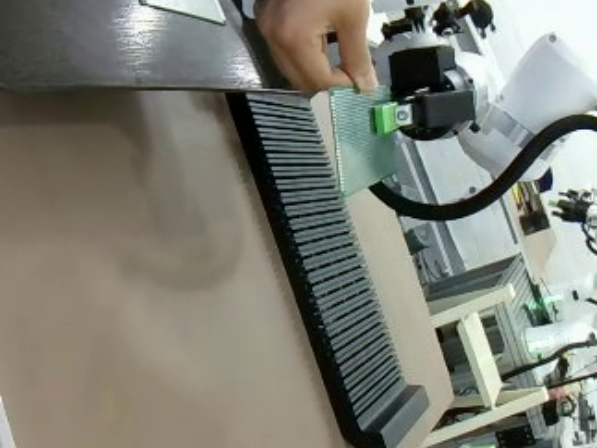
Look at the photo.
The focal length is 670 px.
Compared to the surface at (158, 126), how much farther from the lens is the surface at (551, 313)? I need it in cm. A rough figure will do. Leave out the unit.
237
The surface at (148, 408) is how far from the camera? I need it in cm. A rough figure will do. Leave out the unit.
48
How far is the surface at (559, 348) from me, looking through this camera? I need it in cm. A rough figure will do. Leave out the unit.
281
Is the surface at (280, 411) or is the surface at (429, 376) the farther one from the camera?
surface at (429, 376)
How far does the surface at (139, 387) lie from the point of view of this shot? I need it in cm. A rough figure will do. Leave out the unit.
48
